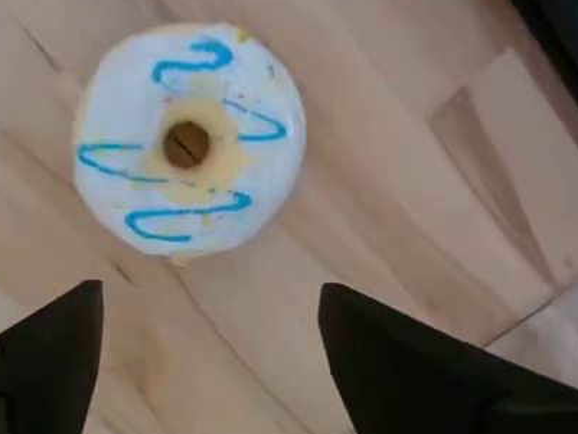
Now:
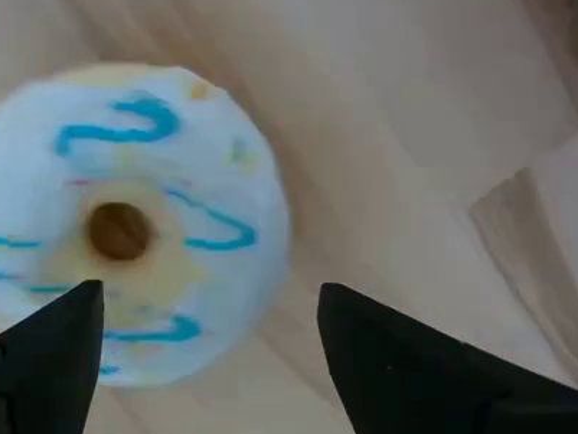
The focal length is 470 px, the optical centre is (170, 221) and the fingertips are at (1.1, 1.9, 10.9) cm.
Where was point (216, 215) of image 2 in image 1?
[260, 116]
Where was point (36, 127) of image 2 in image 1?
[139, 63]
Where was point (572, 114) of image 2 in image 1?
[489, 46]
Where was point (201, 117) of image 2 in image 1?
[246, 51]
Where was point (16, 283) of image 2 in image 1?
[124, 176]
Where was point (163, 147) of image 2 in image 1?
[223, 72]
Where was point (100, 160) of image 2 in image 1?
[181, 84]
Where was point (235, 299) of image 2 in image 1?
[274, 176]
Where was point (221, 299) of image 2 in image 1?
[264, 176]
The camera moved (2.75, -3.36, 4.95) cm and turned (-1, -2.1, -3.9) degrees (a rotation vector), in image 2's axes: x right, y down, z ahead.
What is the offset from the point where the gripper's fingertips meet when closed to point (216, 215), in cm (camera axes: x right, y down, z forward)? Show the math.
Match in image 1: (260, 116)
Lens distortion: small
With the camera's turn undone = (260, 116) rotated by (1, 2.1, 3.9) degrees = (286, 114)
Parallax in y = 114 - 215 = -101 px
Pixels from centre = 114 - 221 = -107 px
Depth = (focal length * move down - pixels from centre * move ahead) / parallax = (470 * (-3.36) - (-107) * 4.95) / (-101) = (-1579.2 - (-529.65)) / (-101) = -1049.55 / (-101) = 10.4 cm
Right of the camera = (x - centre x) * depth / focal length = (216 - 170) * 10.4 / 470 = 1.0 cm
Down from the camera = (y - centre y) * depth / focal length = (215 - 221) * 10.4 / 470 = -0.1 cm
Offset = (right, down, depth) - fingertips = (1.0, -0.1, 10.4) - (1.1, 1.9, 10.9) = (-0.1, -2.0, -0.5) cm
Between the fingers? no
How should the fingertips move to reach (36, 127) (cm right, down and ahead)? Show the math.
Match in image 1: (139, 63)
Lens distortion: small
With the camera's turn undone = (139, 63) rotated by (1, 2.1, 3.9) degrees = (167, 53)
Parallax in x = 167 - 36 = 131 px
Pixels from centre = 167 - 170 = -3 px
Depth = (focal length * move right - pixels from centre * move ahead) / parallax = (470 * 2.75 - (-3) * 4.95) / 131 = (1292.5 - (-14.85)) / 131 = 1307.35 / 131 = 10.0 cm
Right of the camera = (x - centre x) * depth / focal length = (36 - 170) * 10.0 / 470 = -2.9 cm
Down from the camera = (y - centre y) * depth / focal length = (127 - 221) * 10.0 / 470 = -2.0 cm
Offset = (right, down, depth) - fingertips = (-2.9, -2.0, 10.0) - (1.1, 1.9, 10.9) = (-4.0, -3.9, -0.9) cm
Between the fingers? no
